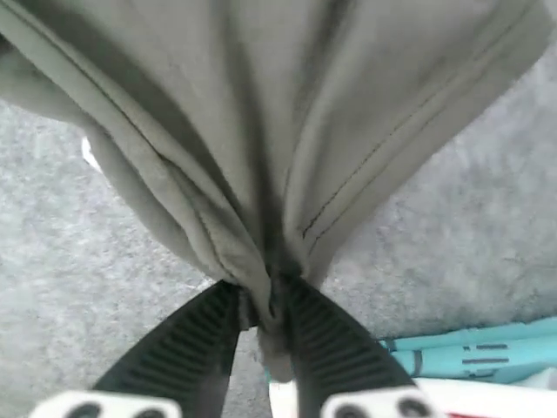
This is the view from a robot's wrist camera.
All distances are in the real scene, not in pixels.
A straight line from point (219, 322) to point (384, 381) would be 1.7 inches long.
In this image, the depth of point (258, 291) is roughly 4.8 inches.
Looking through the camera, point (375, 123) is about 5.4 inches away.
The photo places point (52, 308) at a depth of 6.6 inches.
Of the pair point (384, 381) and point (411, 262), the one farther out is point (411, 262).
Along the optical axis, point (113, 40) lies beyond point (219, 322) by 1.0 inches.
